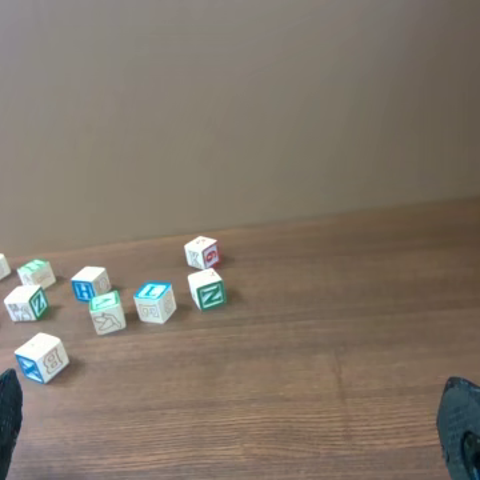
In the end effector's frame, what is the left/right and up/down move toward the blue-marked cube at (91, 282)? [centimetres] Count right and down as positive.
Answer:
[-16.1, 17.8]
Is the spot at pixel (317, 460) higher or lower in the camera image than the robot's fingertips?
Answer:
lower
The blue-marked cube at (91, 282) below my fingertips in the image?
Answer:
no
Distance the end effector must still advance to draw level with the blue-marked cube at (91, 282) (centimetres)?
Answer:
35.4
